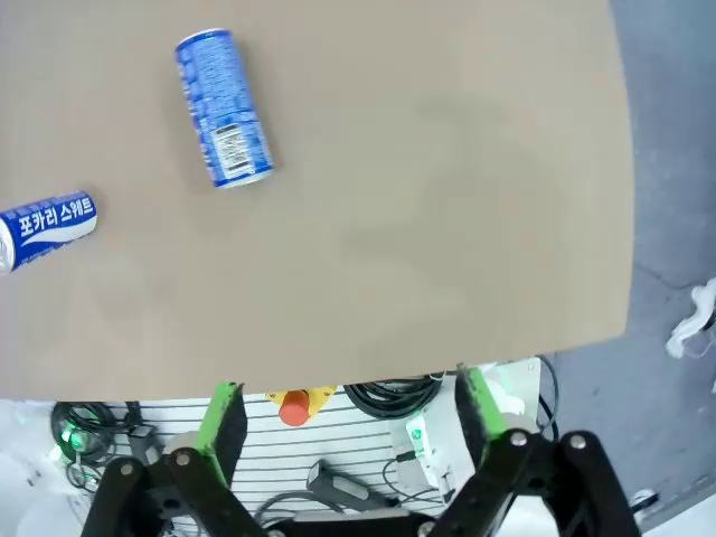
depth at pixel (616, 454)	170.7 cm.
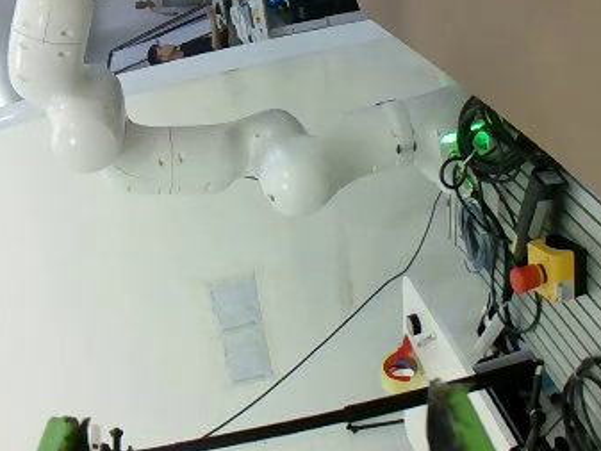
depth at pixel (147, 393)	269.1 cm.
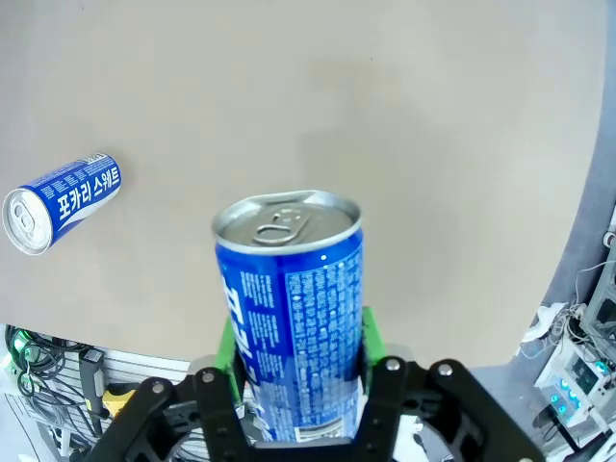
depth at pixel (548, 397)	202.5 cm.
